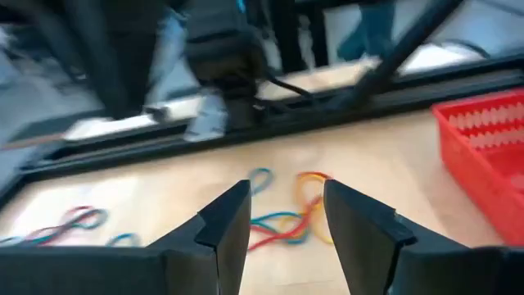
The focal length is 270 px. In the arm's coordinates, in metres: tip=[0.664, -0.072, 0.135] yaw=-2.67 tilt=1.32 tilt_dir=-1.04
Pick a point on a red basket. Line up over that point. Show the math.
Red basket: at (481, 121)
Where the gripper would land: below the image
Gap right in the image: about 0.175 m
Gap up in the image: about 0.136 m
Image right, in the arm's axes = (cos(yaw), sin(yaw)) = (cos(-2.67), sin(-2.67)) = (-0.891, -0.454)
Image up, in the arm's axes = (-sin(yaw), cos(yaw)) = (0.454, -0.891)
Move = gap right * image right + gap up * image up = 0.175 * (-0.891, -0.454) + 0.136 * (0.454, -0.891) = (-0.094, -0.201) m
New position = tip + move = (0.664, -0.072) + (-0.094, -0.201) = (0.570, -0.273) m
Distance to move = sqrt((-0.094)^2 + (-0.201)^2) = 0.222 m
Lined up before moving (within 0.02 m)? 0.222 >= 0.02, so no
